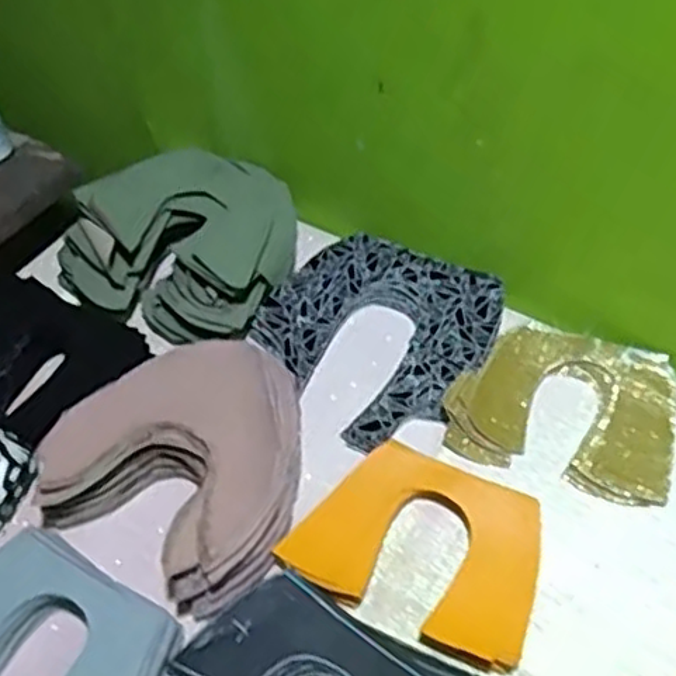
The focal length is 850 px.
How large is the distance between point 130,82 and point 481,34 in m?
0.38

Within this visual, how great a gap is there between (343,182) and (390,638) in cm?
40.5

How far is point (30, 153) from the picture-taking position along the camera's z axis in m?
0.91

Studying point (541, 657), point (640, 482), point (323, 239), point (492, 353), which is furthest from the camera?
point (323, 239)

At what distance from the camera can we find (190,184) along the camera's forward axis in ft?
2.48

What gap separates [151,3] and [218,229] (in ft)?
0.66

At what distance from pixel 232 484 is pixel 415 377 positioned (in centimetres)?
18.0

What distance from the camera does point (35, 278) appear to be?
2.455 feet

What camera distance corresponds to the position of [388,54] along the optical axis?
25.04 inches

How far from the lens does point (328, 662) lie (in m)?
0.52

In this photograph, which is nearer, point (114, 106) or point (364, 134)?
point (364, 134)

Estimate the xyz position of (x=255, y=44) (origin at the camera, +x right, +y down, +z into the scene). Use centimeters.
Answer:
(-6.7, -23.8, 70.8)

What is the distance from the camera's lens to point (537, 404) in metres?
0.66

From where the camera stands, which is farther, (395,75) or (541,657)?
(395,75)

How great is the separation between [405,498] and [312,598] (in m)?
0.10

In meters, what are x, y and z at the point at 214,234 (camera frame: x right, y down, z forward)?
(-0.103, -0.086, 0.718)

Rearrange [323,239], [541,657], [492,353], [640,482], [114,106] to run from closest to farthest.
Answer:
[541,657] < [640,482] < [492,353] < [323,239] < [114,106]

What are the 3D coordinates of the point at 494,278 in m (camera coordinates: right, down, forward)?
(0.130, -0.049, 0.716)

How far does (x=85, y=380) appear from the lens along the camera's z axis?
26.94 inches

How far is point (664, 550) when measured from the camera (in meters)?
0.58

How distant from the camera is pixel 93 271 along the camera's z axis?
0.71 meters

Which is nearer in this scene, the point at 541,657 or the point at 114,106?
the point at 541,657

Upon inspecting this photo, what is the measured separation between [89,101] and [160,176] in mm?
196
